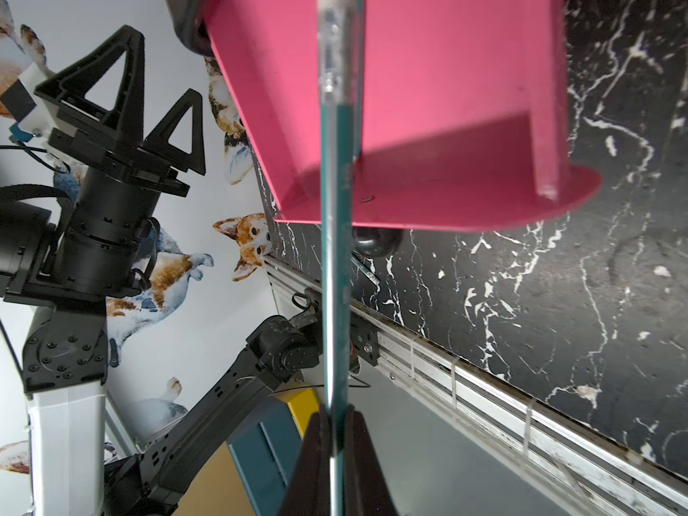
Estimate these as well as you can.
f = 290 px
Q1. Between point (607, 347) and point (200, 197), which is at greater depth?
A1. point (200, 197)

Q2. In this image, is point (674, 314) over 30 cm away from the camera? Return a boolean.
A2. false

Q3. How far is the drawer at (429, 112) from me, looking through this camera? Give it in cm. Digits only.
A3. 12.2

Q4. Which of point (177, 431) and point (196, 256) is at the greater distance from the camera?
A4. point (196, 256)

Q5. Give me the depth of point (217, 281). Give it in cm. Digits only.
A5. 68.9

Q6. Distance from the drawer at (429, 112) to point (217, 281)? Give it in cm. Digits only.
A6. 67.0

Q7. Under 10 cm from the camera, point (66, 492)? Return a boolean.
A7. false

